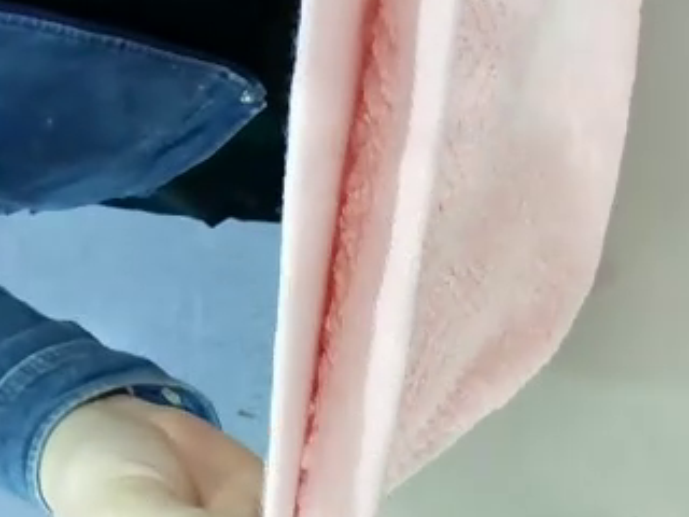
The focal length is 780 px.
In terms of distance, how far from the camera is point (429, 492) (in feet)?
1.993

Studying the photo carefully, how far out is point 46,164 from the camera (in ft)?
1.574

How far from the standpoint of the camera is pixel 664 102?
49.5cm

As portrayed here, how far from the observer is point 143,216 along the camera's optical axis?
6.317 feet

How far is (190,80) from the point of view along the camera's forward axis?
1.719 feet

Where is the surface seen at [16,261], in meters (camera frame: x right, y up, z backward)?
(-0.999, 0.007, -2.240)

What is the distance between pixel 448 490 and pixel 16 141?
0.412 meters

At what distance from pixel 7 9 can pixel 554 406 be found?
1.478ft

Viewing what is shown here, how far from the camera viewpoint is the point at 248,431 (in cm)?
180.2

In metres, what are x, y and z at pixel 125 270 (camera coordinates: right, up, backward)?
(-0.566, -0.024, -1.971)

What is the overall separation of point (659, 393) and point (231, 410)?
1431 millimetres

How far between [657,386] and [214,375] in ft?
4.746

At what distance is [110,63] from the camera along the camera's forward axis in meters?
0.468

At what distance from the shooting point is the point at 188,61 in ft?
1.701

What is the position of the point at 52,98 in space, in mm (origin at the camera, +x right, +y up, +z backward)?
(-178, 101, -451)

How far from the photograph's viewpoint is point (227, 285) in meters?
1.793
